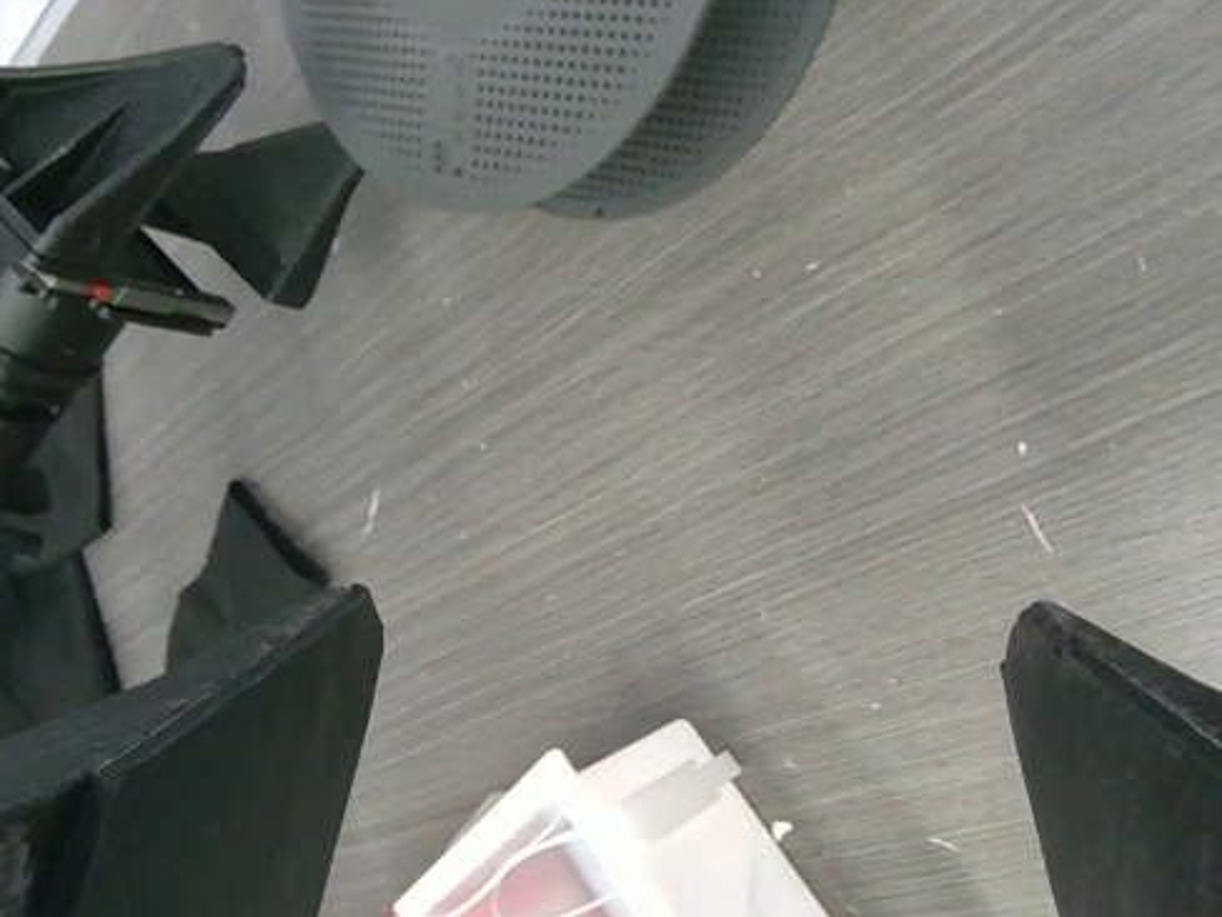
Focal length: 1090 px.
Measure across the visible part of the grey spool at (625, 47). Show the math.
True size ≈ 18.4 cm
Endpoints: (296, 47), (815, 47)
Apparent size = 815 - 296 = 519 px
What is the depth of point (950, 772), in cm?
35.9
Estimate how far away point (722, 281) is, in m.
0.38
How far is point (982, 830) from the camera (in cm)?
35.5
